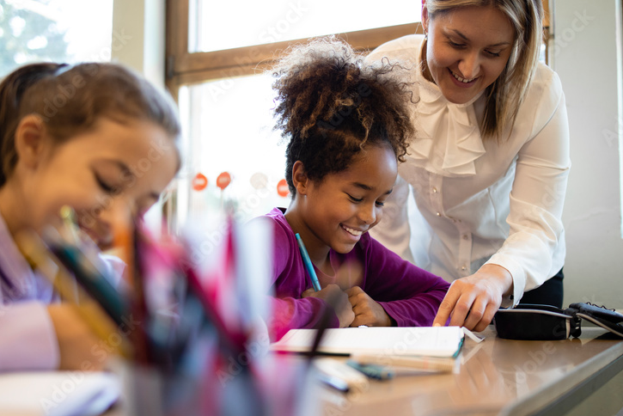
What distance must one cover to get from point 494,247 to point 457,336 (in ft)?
2.83

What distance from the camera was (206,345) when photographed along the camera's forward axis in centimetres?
29

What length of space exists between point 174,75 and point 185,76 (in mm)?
58

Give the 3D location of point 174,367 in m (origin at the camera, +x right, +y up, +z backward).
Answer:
(-0.06, -0.07, -0.28)

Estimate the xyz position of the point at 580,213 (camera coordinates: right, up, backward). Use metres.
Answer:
(0.83, -0.02, -1.93)

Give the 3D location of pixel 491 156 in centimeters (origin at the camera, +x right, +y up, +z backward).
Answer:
(42, 12, -146)

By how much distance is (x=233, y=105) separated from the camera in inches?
103

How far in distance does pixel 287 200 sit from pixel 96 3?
138cm

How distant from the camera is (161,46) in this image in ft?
8.94

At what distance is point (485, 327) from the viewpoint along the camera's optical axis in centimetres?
105

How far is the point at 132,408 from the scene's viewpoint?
0.98 feet

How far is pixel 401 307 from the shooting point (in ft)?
3.84

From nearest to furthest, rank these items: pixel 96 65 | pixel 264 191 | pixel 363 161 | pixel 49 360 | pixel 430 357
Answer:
pixel 49 360
pixel 430 357
pixel 96 65
pixel 363 161
pixel 264 191

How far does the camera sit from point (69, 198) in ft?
2.28

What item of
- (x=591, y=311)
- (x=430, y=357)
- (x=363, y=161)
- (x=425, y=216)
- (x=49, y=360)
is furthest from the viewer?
(x=425, y=216)

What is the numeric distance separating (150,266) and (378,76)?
1.15m

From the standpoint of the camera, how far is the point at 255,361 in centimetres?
29

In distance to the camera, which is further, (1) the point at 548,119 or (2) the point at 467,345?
(1) the point at 548,119

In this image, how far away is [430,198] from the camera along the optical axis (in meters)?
1.54

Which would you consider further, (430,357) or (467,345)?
(467,345)

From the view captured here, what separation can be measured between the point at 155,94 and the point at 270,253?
0.37m

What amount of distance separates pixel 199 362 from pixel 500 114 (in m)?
1.25

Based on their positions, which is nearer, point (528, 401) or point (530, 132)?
point (528, 401)
